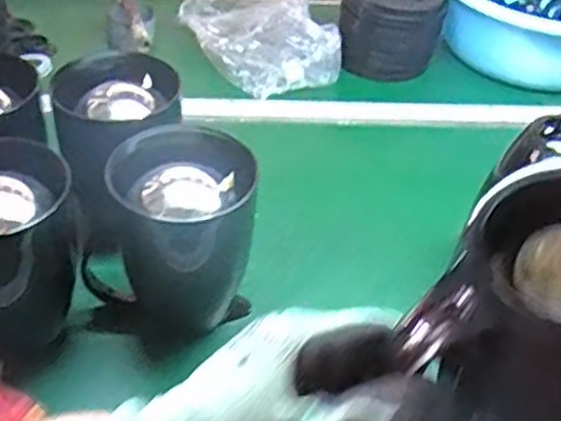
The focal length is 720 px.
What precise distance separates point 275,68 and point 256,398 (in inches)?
32.37

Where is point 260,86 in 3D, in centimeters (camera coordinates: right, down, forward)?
(-2.9, -18.0, 104.1)

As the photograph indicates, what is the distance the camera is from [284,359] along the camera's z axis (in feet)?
0.93

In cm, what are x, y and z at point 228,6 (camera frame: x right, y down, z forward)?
(-8.9, -34.8, 121.6)

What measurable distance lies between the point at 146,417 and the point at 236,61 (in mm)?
840

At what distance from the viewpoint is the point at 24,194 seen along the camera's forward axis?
64.4 centimetres

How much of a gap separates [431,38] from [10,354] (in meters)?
0.79

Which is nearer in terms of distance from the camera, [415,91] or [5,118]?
[5,118]

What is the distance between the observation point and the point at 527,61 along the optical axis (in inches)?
45.21

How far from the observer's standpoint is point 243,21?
118.2 cm

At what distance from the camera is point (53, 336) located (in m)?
0.70

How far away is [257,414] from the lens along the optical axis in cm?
27.2

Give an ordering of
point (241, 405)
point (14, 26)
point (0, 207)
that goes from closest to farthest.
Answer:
point (241, 405) → point (0, 207) → point (14, 26)

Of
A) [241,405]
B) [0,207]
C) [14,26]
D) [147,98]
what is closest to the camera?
[241,405]

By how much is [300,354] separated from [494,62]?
0.98m

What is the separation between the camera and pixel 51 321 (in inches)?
27.27

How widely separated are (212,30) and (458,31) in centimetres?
39.1

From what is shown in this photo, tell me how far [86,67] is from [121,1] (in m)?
0.47

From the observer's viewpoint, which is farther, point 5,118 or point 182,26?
point 182,26

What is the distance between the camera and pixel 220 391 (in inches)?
11.05

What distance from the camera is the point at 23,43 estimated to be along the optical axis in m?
1.08

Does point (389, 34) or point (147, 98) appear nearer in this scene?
point (147, 98)

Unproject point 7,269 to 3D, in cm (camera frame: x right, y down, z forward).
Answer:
(-24.4, 5.3, 63.6)
